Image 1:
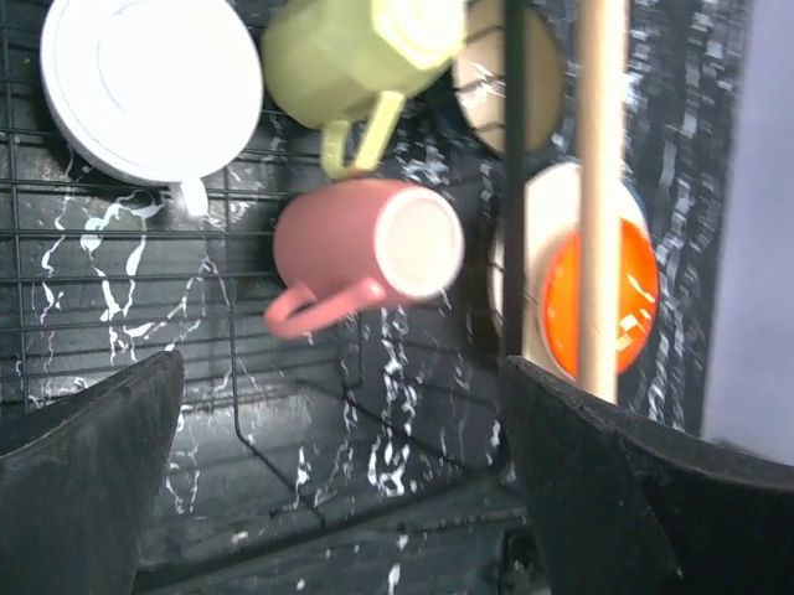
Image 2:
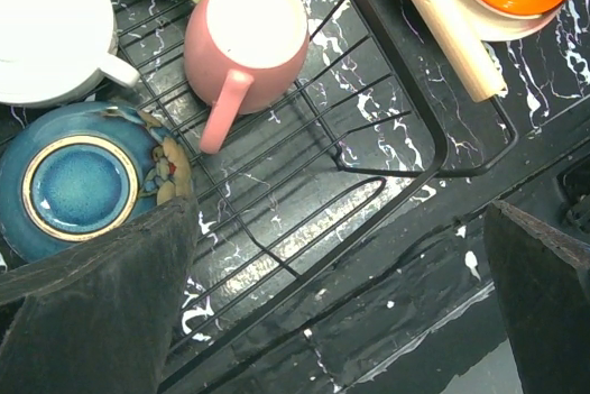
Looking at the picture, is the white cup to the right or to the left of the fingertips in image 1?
left
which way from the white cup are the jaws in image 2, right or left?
right
